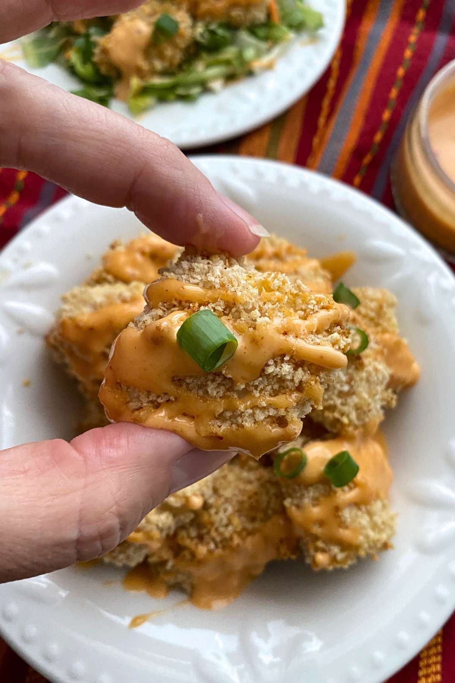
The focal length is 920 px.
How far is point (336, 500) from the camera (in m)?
0.231
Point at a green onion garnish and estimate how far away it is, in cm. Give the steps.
Location: (207, 340)
Endpoints: (187, 317), (225, 362)
Size in pixels = sqrt((225 - 187)^2 + (362 - 317)^2) = 59 px
Real size: about 1.1 cm
Distance from the camera = focal length * real size / size in pixels = 920 * 1.1 / 59 = 17.2 cm
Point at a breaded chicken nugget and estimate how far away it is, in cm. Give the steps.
Location: (251, 373)
Endpoints: (104, 382), (347, 332)
Size in pixels = sqrt((347 - 104)^2 + (382 - 332)^2) = 248 px
Real size: about 5.0 cm
Distance from the camera = focal length * real size / size in pixels = 920 * 5.0 / 248 = 18.5 cm
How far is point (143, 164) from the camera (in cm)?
21.0
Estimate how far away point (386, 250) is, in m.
0.260
